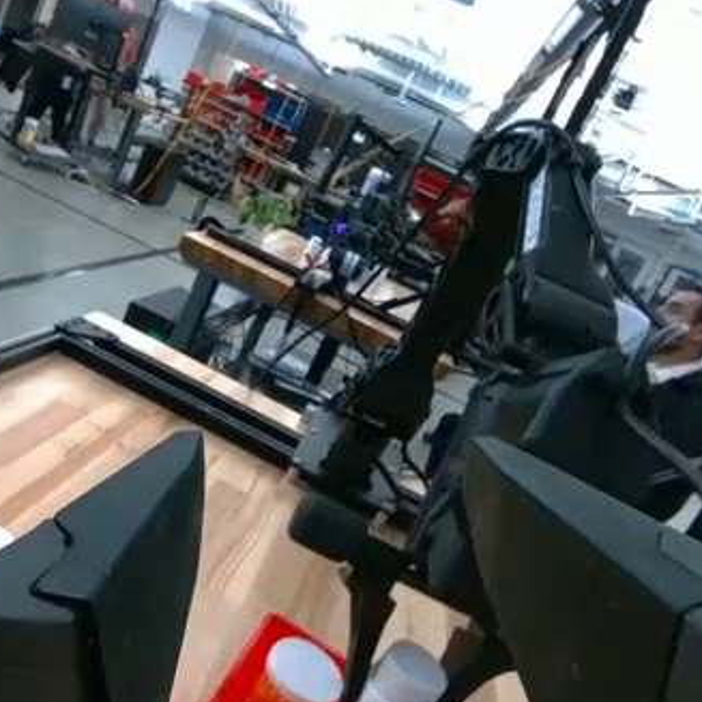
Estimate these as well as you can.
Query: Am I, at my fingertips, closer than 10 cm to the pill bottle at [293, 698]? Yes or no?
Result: no
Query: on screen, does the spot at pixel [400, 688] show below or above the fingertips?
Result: below
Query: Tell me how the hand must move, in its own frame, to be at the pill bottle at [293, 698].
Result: left by 0.5 cm, then down by 25.1 cm, then forward by 19.4 cm
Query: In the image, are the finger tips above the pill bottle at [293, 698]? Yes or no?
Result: yes
